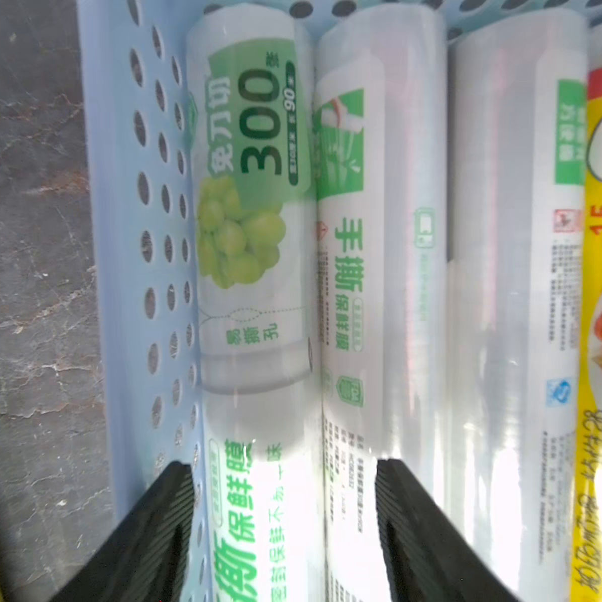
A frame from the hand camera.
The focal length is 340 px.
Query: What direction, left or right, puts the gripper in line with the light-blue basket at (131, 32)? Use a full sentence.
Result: Measured against the claw, the light-blue basket at (131, 32) lies left.
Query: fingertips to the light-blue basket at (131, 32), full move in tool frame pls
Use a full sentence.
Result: The hand-frame displacement from the fingertips to the light-blue basket at (131, 32) is 3.7 centimetres left, 10.5 centimetres up and 4.2 centimetres forward.
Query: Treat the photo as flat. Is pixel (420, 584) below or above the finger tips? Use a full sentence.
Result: Pixel (420, 584) appears below the finger tips in the photo.
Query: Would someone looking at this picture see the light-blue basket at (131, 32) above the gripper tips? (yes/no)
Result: Yes.
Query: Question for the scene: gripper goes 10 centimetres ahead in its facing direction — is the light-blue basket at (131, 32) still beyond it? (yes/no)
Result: no
